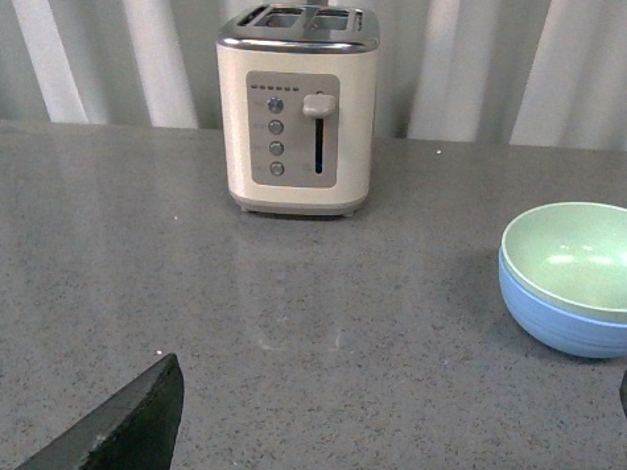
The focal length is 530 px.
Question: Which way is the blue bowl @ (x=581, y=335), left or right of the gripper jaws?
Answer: right

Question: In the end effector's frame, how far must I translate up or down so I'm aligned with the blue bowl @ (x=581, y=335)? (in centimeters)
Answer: down 14.7 cm

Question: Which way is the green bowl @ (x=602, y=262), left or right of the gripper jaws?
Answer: right

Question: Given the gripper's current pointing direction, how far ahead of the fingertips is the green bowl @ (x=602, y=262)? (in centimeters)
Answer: 30.1 cm

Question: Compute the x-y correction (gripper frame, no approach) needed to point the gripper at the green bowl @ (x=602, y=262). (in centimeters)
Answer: right 20.3 cm; down 14.8 cm

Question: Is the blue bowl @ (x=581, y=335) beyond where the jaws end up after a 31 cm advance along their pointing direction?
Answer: no

